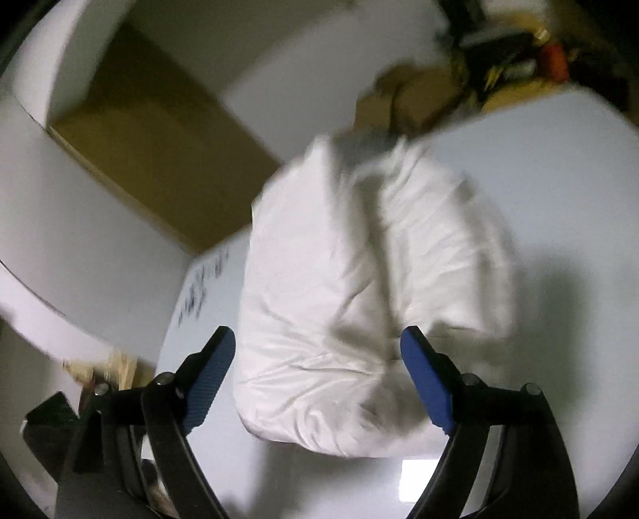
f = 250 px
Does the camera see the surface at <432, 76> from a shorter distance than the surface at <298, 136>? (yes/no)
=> yes
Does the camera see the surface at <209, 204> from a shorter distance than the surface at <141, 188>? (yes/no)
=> no
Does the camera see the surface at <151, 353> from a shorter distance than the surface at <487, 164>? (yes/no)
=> no
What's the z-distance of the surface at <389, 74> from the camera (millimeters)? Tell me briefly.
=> The distance from the camera to the surface at <389, 74> is 1037 mm.
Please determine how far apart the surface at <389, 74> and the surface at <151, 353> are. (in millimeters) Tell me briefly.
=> The estimated distance from the surface at <151, 353> to the surface at <389, 74> is 1724 mm.
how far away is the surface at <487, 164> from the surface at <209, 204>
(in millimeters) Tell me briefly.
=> Going straight from the surface at <209, 204> to the surface at <487, 164> covers 1097 mm.
